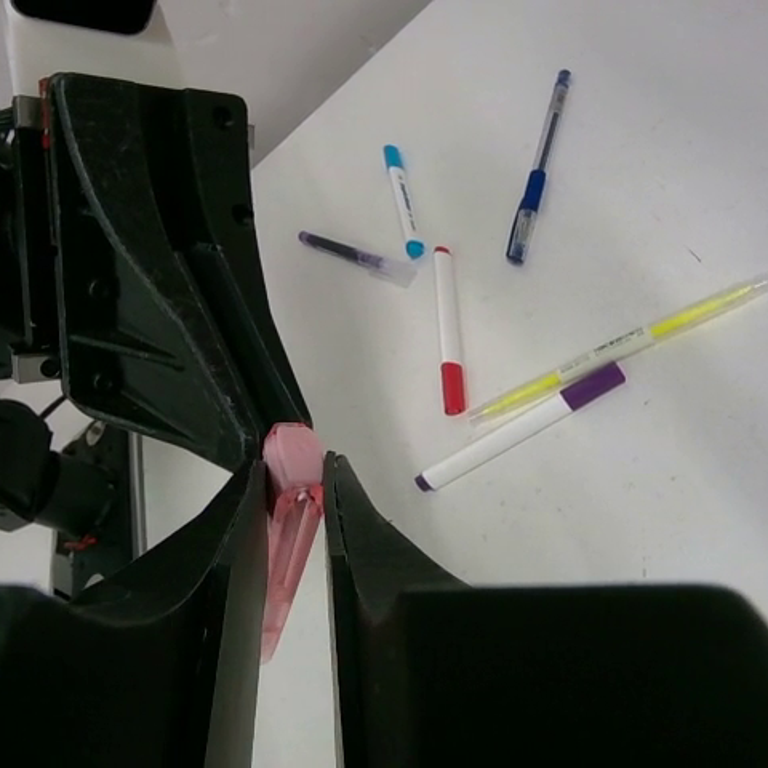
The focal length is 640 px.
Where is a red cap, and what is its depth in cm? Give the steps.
Location: (452, 375)
Edges: (451, 361), (455, 414)
Size in the image = √((455 − 451)² + (414 − 361)²) = 53 px
Actual size ≈ 3.3 cm
Depth = focal length × actual size ÷ size in the image = 640 × 3.3 ÷ 53 = 39.8 cm
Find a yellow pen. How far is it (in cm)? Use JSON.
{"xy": [722, 303], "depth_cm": 29.4}
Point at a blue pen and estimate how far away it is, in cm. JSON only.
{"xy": [522, 224], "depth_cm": 38.4}
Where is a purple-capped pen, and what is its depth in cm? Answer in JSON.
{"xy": [384, 268], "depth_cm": 45.8}
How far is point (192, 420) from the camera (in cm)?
17.9
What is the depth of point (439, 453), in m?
0.36
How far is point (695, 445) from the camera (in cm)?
27.9
